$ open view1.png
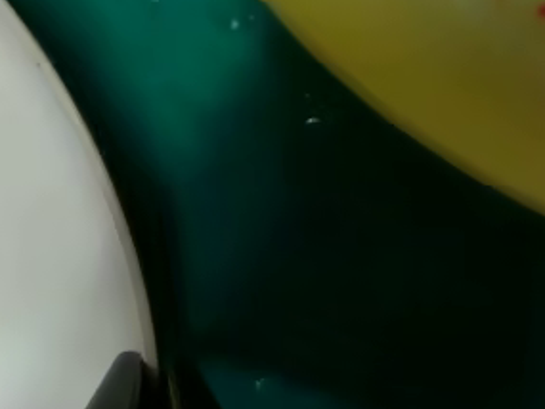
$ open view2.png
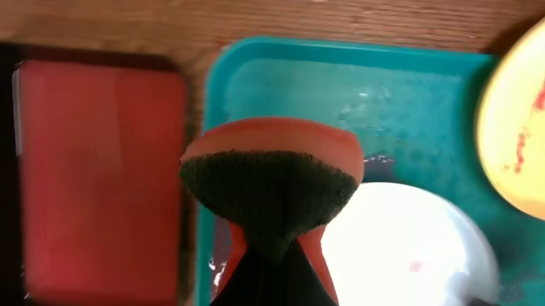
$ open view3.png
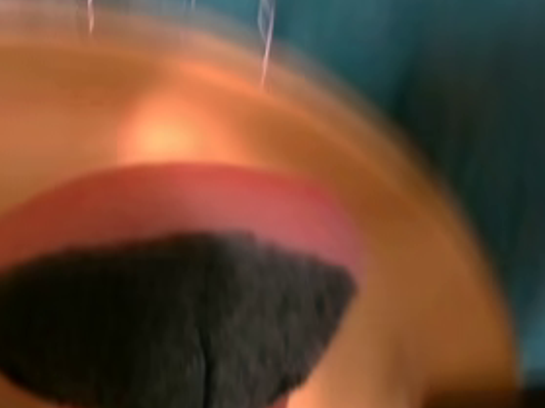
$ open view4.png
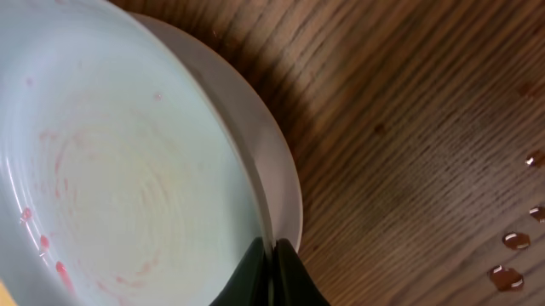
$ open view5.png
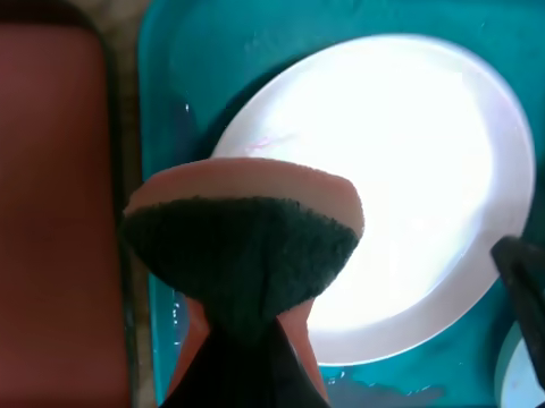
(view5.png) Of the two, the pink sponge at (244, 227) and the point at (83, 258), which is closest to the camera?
The pink sponge at (244, 227) is closer.
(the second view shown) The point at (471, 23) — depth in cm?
I'd estimate 24.1cm.
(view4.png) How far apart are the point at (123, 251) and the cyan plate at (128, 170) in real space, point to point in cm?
Somewhere around 5.1cm.
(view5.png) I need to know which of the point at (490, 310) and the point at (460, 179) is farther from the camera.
My answer is the point at (490, 310).
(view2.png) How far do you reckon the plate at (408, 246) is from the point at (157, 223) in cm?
Around 24.7cm.
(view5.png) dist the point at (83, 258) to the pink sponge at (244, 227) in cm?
Best guess: 17.4cm.
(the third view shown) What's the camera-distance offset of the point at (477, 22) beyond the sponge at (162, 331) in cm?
That's about 6.1cm.
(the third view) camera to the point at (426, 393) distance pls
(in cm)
It's roughly 13.6cm from the lens.
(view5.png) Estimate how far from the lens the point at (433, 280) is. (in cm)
24.7cm.
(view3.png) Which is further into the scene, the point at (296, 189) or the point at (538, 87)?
That would be the point at (538, 87).
